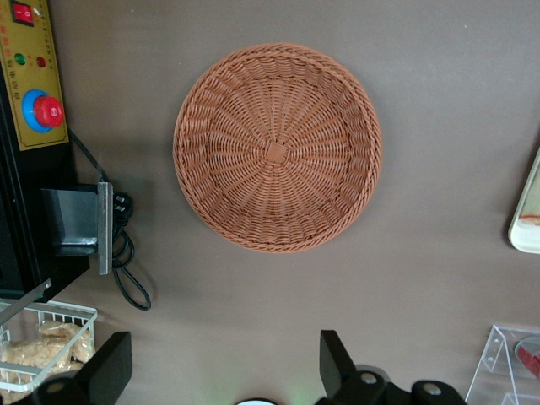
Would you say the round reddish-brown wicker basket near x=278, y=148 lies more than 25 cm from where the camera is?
yes
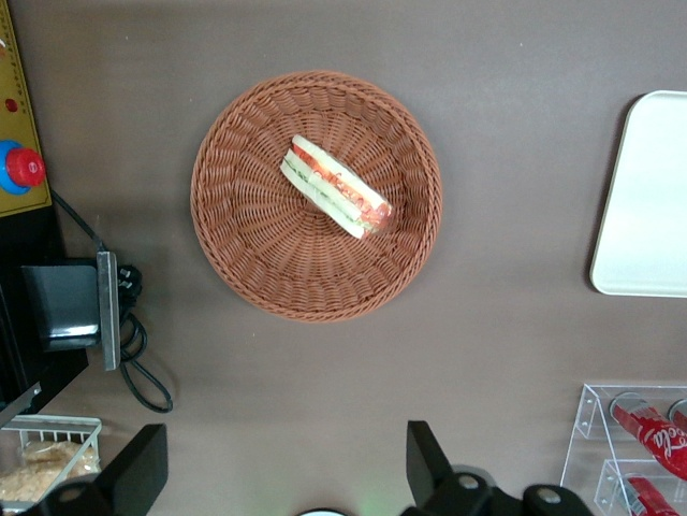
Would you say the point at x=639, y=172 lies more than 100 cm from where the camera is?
no
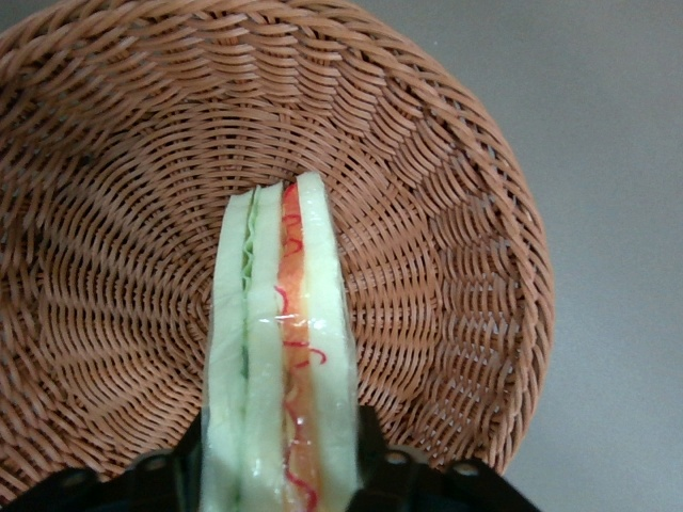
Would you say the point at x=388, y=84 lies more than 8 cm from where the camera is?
yes
